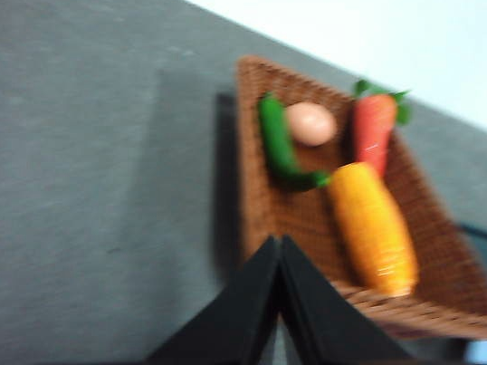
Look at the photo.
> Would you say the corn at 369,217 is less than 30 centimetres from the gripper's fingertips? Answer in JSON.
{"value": true}
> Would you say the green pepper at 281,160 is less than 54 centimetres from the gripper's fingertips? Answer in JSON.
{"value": true}
